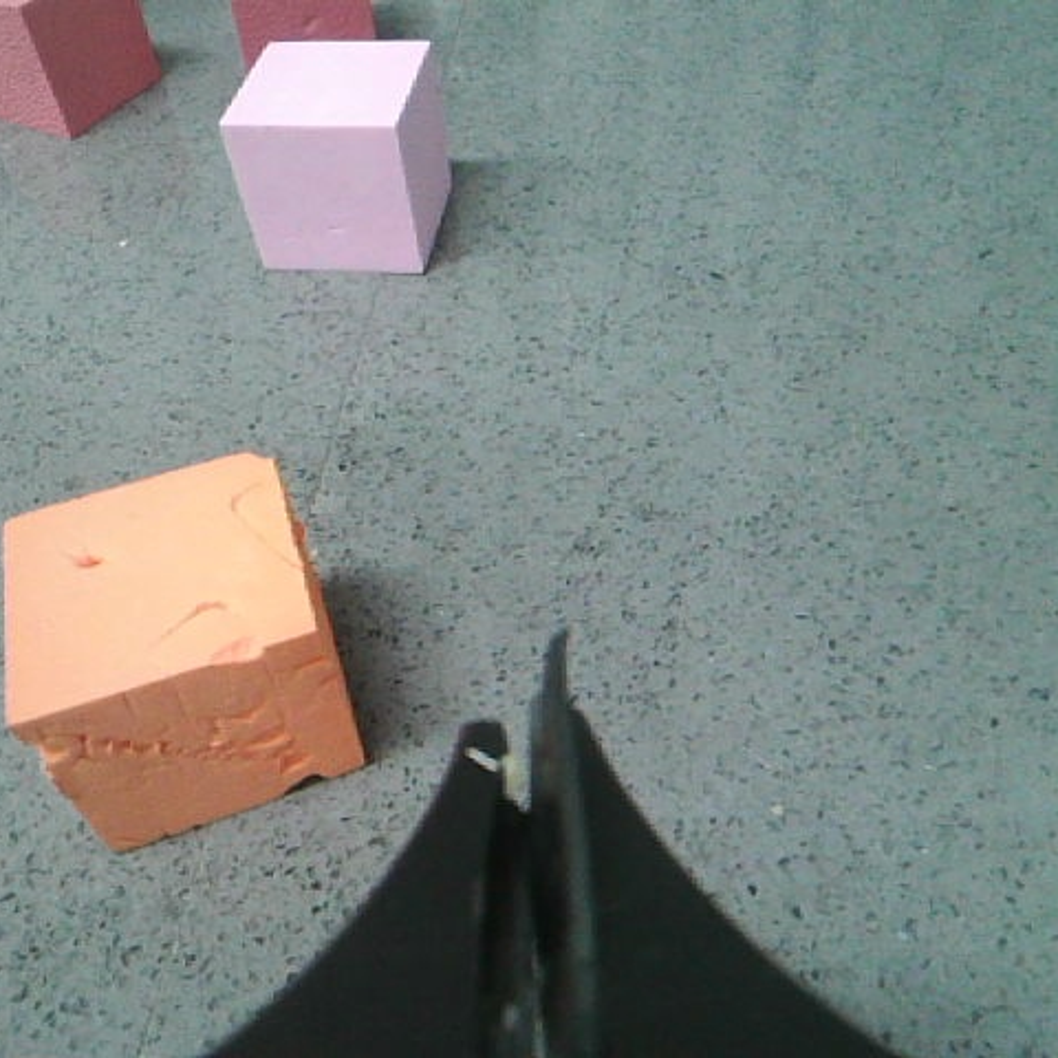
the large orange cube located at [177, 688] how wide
The large orange cube located at [177, 688]: about 6.4 cm.
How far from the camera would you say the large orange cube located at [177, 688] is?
I'd say 22.5 cm.
